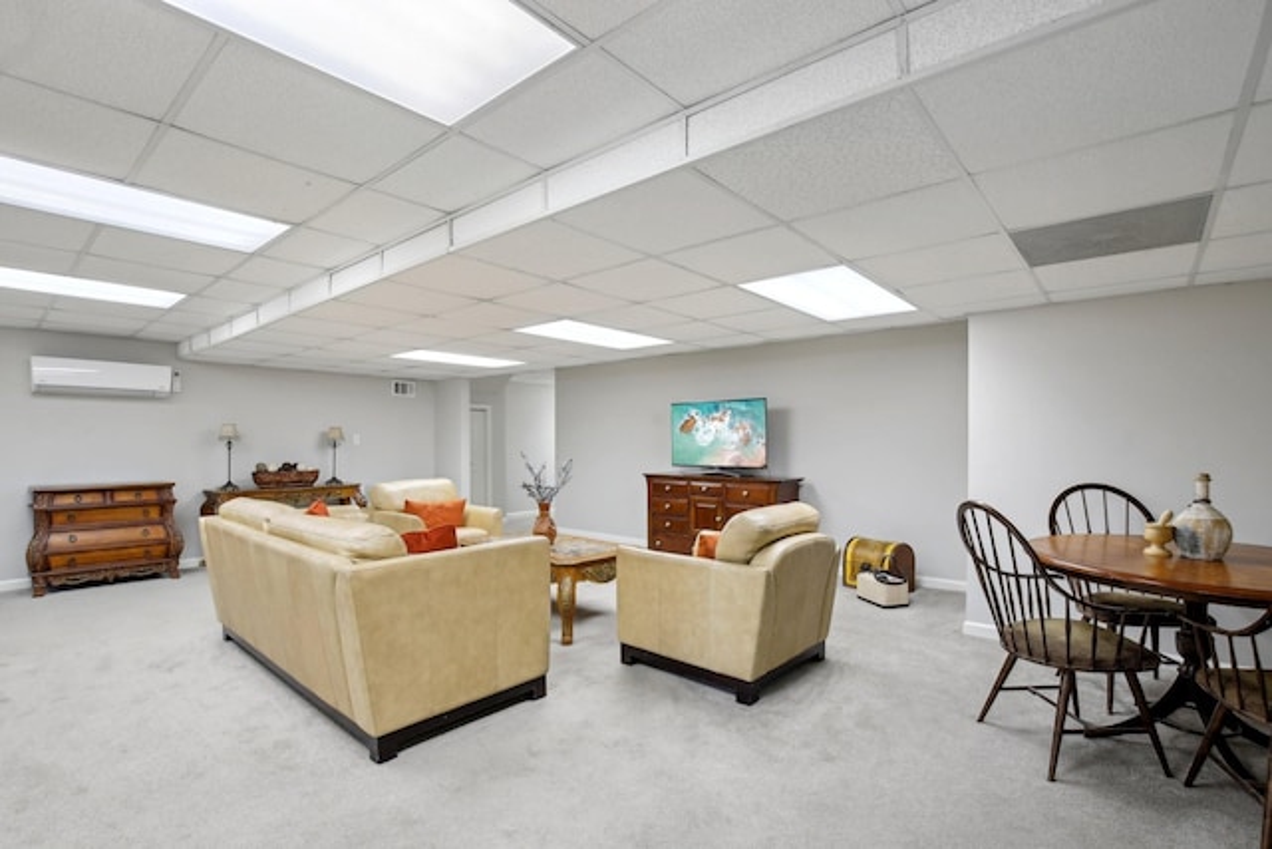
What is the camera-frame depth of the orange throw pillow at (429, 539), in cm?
302.3
